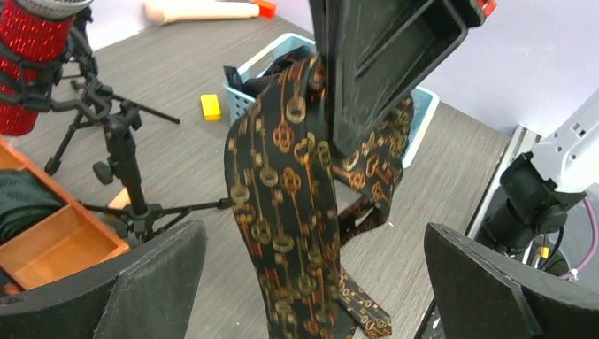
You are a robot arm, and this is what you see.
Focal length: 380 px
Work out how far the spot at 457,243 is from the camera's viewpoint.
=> 111 mm
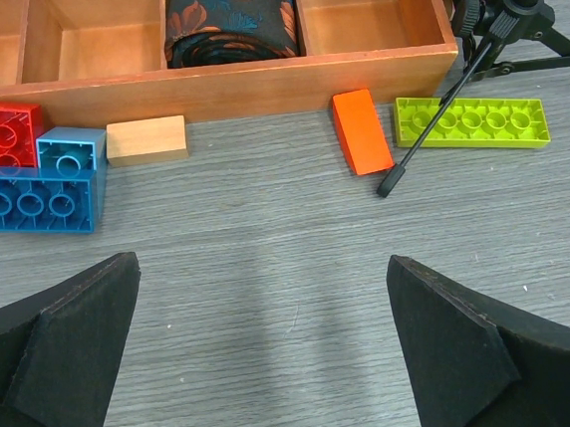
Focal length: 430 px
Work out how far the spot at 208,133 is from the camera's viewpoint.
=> 286 mm
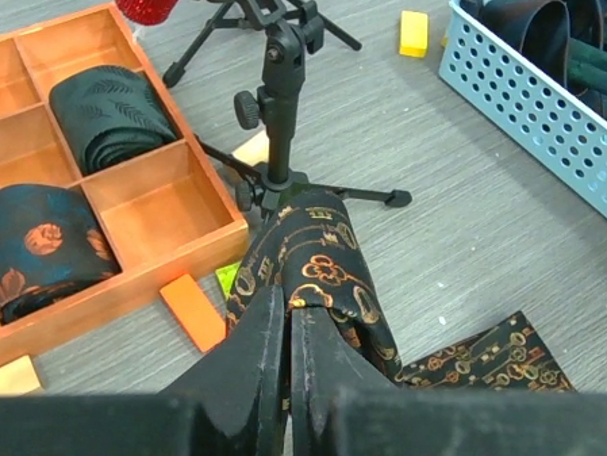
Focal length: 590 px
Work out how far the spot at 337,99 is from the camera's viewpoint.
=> 544 mm
